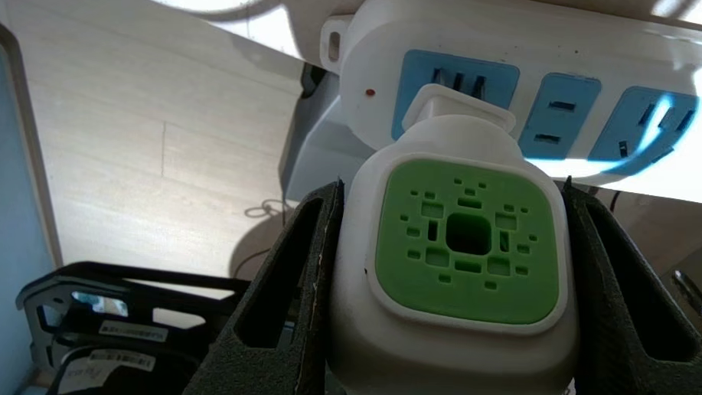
The depth of the point at (x=213, y=4) minus the depth of the point at (x=413, y=174) comes out to 4 inches.
Taking depth into account, the point at (x=335, y=141) and the point at (x=413, y=174) are 30 inches apart.
From the look of it, the point at (x=335, y=141) is 33 inches from the camera.
Taking the point at (x=545, y=2) as the reference, the point at (x=10, y=393) is farther away by 58 inches.
Depth-wise, the point at (x=680, y=73) exceeds the point at (x=622, y=299) by 3 inches.
The real-world distance between the point at (x=622, y=299) and the point at (x=680, y=73) is approximately 4 inches.
